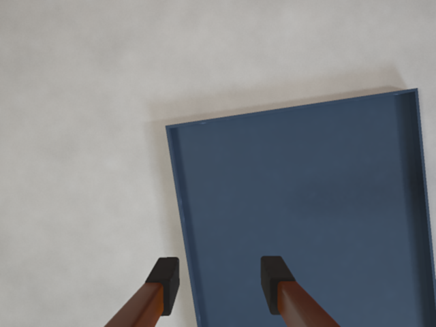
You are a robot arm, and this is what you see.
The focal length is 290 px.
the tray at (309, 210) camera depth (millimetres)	262
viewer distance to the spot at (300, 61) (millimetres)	255
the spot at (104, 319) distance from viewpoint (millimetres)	275
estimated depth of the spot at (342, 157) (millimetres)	258
